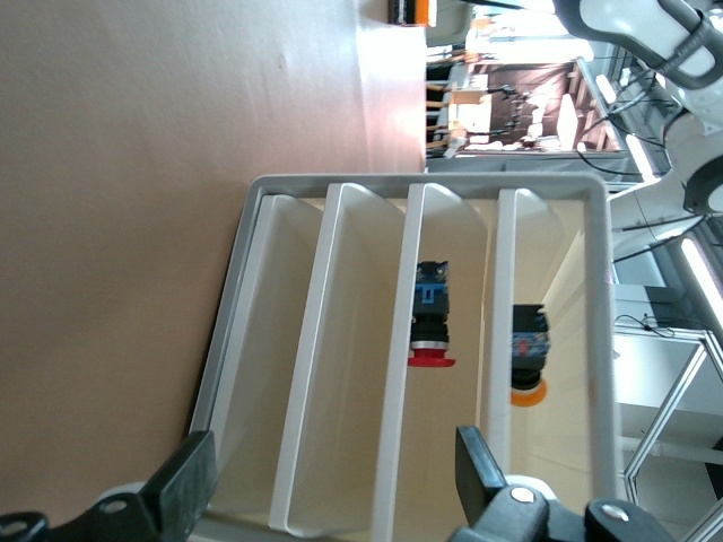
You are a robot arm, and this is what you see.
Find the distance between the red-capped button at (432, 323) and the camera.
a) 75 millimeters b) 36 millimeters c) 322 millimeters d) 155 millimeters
c
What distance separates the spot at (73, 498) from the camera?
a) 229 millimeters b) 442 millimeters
a
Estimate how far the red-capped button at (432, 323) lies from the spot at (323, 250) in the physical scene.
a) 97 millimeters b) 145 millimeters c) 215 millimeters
a
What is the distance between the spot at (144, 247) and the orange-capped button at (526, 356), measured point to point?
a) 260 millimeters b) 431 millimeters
a
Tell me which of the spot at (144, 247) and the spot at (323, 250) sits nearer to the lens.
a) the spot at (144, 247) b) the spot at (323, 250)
a
